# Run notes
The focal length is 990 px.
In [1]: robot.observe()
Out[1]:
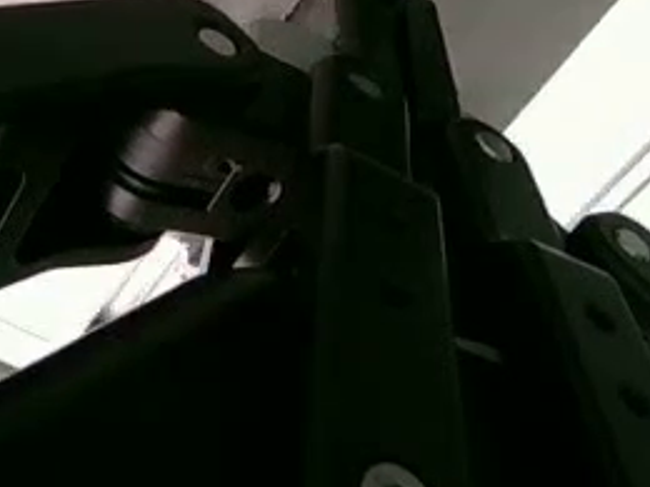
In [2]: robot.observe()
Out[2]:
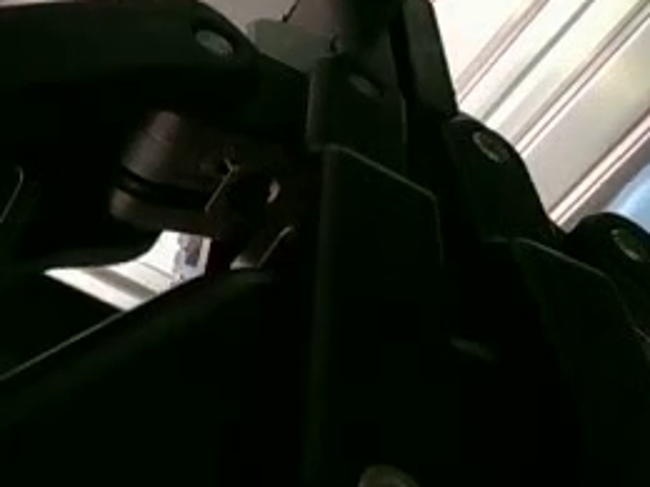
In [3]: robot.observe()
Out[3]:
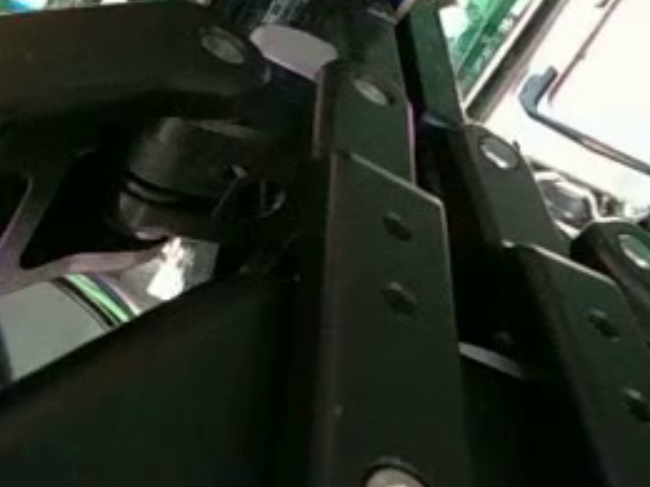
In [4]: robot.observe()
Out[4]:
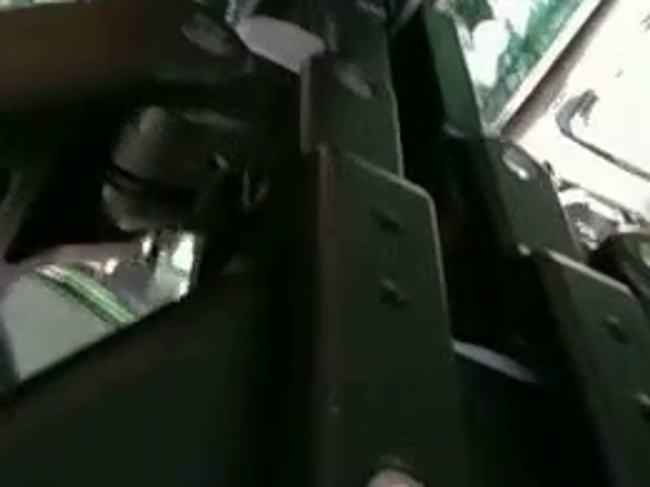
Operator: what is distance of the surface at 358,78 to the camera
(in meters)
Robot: 0.126 metres
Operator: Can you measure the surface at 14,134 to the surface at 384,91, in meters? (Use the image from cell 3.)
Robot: 0.053 metres
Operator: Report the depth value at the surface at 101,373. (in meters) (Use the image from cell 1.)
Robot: 0.076 metres
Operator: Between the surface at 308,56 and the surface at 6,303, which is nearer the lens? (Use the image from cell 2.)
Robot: the surface at 6,303
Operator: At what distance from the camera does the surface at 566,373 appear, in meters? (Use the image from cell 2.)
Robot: 0.090 metres
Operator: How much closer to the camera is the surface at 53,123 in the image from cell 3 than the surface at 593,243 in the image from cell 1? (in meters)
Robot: 0.029 metres
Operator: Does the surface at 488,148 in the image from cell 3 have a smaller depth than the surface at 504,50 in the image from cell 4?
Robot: yes
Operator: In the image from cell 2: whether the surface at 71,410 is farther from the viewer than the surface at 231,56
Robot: no
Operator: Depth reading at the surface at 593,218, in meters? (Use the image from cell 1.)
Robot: 0.131 metres
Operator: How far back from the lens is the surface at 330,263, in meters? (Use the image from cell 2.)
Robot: 0.087 metres
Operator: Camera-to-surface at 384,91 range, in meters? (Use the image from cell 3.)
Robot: 0.129 metres
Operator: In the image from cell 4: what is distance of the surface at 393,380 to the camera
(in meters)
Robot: 0.078 metres
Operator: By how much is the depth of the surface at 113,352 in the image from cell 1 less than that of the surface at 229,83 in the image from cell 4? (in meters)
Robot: 0.031 metres
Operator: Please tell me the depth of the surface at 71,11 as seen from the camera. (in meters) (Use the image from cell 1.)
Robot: 0.107 metres
